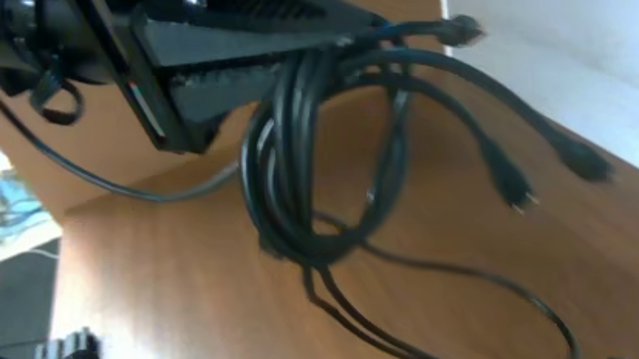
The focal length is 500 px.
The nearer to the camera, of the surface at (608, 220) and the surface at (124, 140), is the surface at (608, 220).
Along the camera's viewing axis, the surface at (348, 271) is 0.64 meters out.
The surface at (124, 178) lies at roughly 0.96 meters from the camera.
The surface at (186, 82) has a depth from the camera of 0.20 meters.
